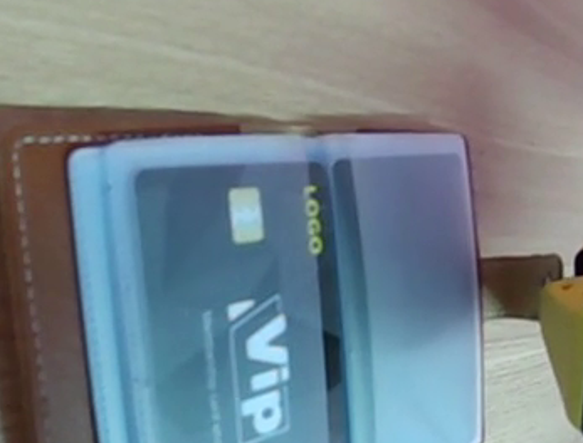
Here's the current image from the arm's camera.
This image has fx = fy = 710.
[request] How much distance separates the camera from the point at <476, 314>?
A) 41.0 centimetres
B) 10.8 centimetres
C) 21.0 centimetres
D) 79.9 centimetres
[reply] C
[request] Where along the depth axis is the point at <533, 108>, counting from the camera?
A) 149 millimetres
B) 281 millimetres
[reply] B
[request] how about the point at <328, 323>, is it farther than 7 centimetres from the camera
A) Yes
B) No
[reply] A
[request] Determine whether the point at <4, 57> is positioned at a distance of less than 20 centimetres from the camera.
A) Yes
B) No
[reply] A
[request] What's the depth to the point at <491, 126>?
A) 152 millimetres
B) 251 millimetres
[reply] B
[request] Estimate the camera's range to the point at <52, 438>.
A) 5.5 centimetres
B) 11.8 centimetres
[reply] B
